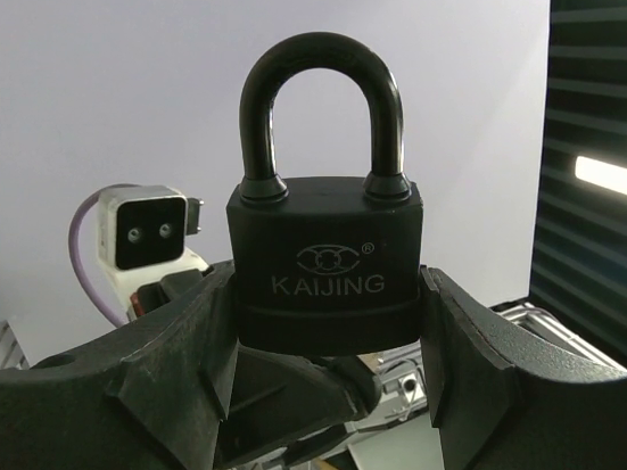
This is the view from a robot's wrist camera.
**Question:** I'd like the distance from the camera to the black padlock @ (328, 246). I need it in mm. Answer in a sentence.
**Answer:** The camera is separated from the black padlock @ (328, 246) by 118mm.

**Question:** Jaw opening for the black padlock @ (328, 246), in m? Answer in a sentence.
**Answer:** The black padlock @ (328, 246) is roughly 0.052m across.

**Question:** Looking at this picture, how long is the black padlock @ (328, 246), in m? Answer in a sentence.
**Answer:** Along its longest axis, the black padlock @ (328, 246) measures 0.087m.

